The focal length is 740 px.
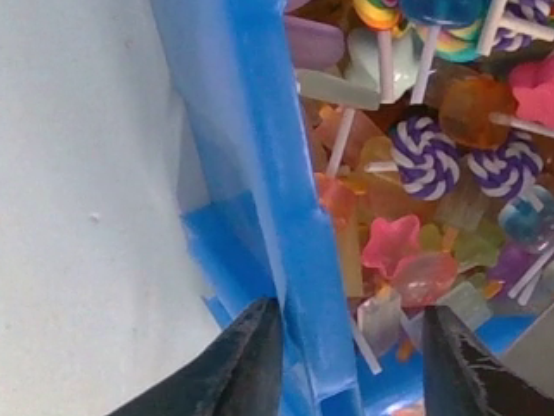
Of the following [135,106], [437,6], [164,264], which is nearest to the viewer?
[437,6]

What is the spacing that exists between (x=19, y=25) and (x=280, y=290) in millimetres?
118

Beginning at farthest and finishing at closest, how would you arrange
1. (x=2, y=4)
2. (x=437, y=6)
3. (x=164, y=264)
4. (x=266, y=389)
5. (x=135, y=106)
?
(x=164, y=264), (x=135, y=106), (x=2, y=4), (x=437, y=6), (x=266, y=389)

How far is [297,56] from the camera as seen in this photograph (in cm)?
19.3

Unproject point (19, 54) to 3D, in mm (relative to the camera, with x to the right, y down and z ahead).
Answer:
(-71, -43, 217)

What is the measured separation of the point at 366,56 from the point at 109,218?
9.8 centimetres

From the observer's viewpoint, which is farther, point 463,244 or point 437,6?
point 463,244

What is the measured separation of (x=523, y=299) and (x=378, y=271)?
2.35 inches

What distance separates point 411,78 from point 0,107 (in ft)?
0.382

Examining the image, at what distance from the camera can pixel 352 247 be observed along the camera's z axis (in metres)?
0.219

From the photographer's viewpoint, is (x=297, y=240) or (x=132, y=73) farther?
(x=132, y=73)

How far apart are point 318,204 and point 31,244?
12.9 centimetres

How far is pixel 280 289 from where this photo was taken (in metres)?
0.147

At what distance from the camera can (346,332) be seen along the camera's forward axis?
0.494ft

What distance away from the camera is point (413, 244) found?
23.0cm

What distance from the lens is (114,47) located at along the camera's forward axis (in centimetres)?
22.5

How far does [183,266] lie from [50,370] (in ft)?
0.180

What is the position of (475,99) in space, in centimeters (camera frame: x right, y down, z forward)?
(6.0, -3.2, 21.7)

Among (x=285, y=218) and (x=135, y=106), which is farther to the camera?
(x=135, y=106)

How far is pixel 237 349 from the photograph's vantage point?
4.48 inches

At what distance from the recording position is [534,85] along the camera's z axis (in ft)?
0.676

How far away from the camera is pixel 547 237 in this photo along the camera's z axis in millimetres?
242

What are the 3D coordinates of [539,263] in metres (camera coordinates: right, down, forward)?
(0.090, 0.019, 0.246)
